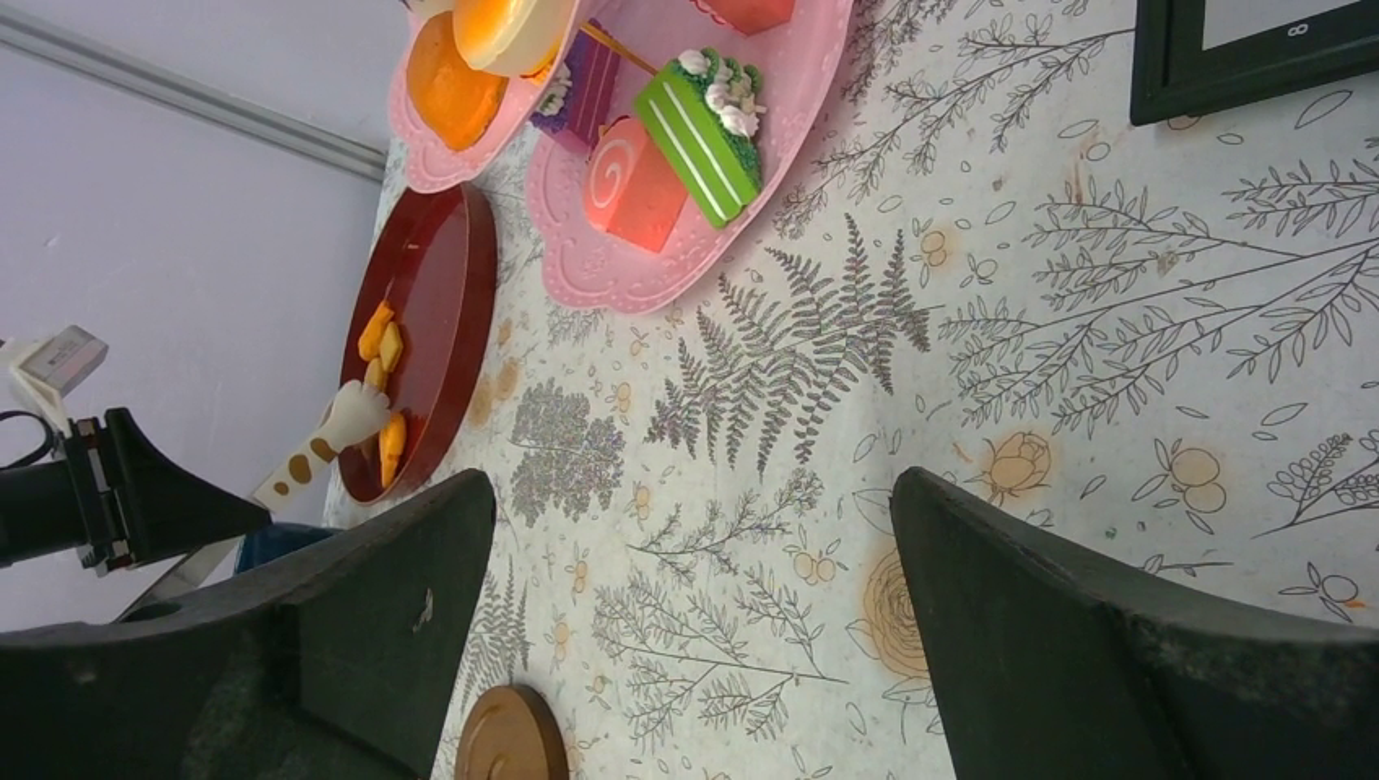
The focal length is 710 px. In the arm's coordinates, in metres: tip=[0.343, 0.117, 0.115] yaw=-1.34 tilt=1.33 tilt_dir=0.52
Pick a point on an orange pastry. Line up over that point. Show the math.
Orange pastry: at (457, 93)
Spot straight below the gripper: (962, 529)
Error right in the picture ≈ -0.140 m
Error up in the picture ≈ 0.190 m
Picture right, in the arm's axes = (cos(yaw), sin(yaw)) = (cos(-1.34), sin(-1.34)) = (0.229, -0.973)
Picture up, in the arm's axes = (-sin(yaw), cos(yaw)) = (0.973, 0.229)
Move = error right × picture right + error up × picture up = -0.140 × (0.229, -0.973) + 0.190 × (0.973, 0.229) = (0.153, 0.180) m
Goal = tip + move = (0.343, 0.117) + (0.153, 0.180) = (0.496, 0.297) m
Length of the move = √(0.153² + 0.180²) = 0.236 m
Already lined up (within 0.02 m)? 0.236 ≥ 0.02, so no
